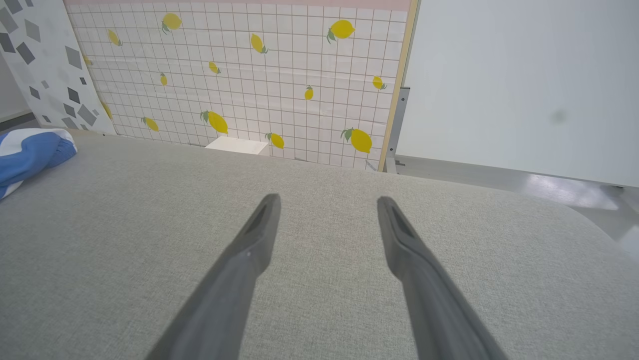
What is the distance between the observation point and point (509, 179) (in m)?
1.038

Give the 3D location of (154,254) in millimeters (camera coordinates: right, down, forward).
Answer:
(-177, 80, 259)

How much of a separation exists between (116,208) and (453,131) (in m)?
1.059

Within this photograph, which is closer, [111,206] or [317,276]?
[317,276]

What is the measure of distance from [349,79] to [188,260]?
719 mm

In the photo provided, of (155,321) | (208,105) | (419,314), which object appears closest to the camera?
(419,314)

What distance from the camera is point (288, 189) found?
37.1cm

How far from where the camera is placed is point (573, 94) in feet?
2.693

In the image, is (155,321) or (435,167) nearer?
(155,321)

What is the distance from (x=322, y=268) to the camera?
0.838 ft

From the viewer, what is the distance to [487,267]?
0.880 ft

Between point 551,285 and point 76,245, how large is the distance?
51.9 cm

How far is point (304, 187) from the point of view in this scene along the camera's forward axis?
377 mm

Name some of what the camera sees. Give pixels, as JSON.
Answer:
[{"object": "garment", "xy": [29, 152]}]

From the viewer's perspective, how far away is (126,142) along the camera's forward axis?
0.498 m

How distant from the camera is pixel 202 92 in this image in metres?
0.935

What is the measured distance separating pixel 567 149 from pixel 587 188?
9.12 inches

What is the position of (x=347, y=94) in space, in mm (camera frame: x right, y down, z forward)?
(90, -284, 828)
